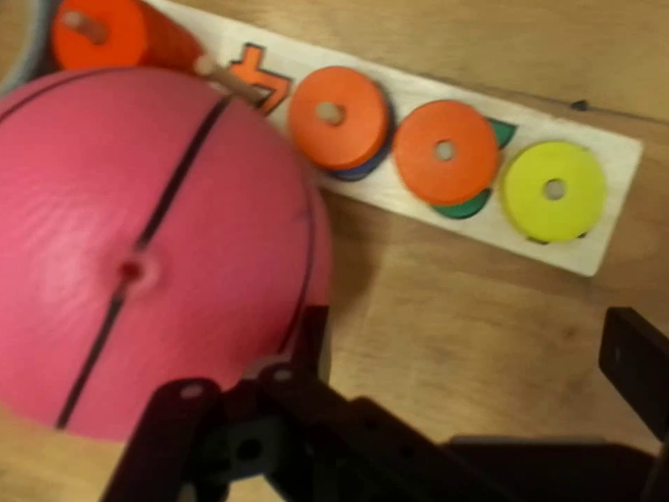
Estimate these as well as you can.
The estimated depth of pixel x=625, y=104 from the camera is 18.7 centimeters.
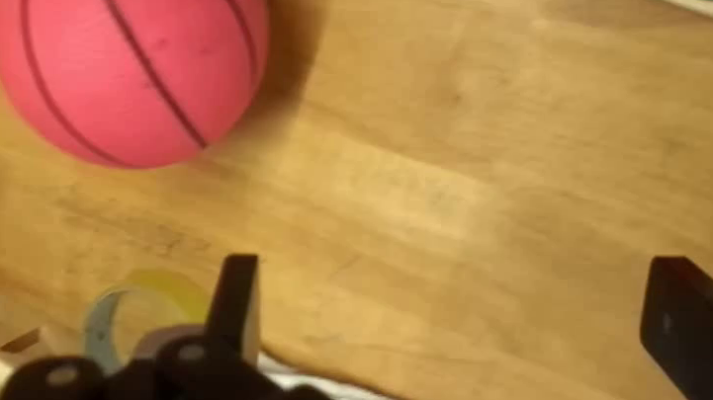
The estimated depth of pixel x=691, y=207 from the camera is 31.1 centimeters.
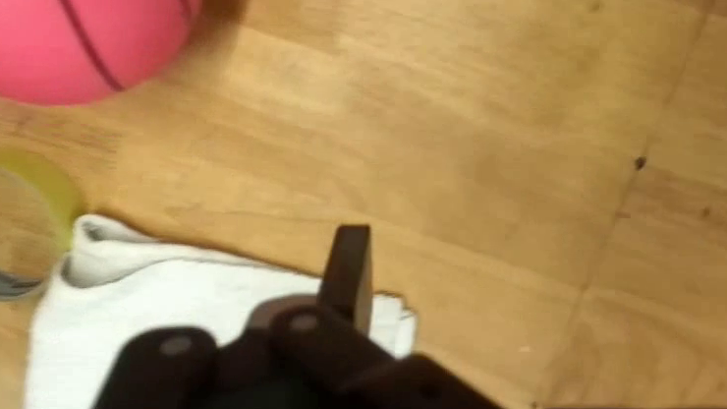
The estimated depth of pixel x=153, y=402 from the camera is 9.8 centimeters.
